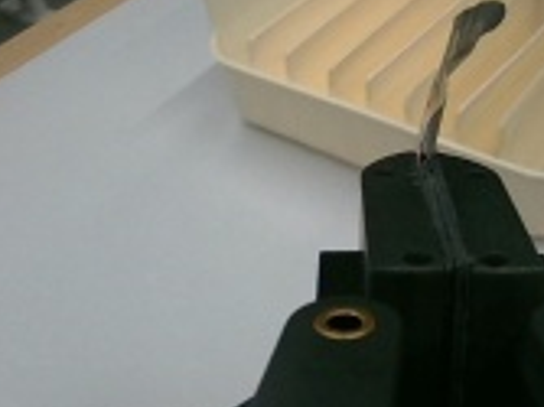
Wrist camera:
| depth of the surface at [509, 40] (millimetres) | 387 |
| the surface at [408, 30] distance from lens (millimetres) | 391 |
| the surface at [473, 333] vs the surface at [291, 226] farther | surface at [291, 226] |
| camera range to the surface at [174, 382] (millimetres) | 315 |
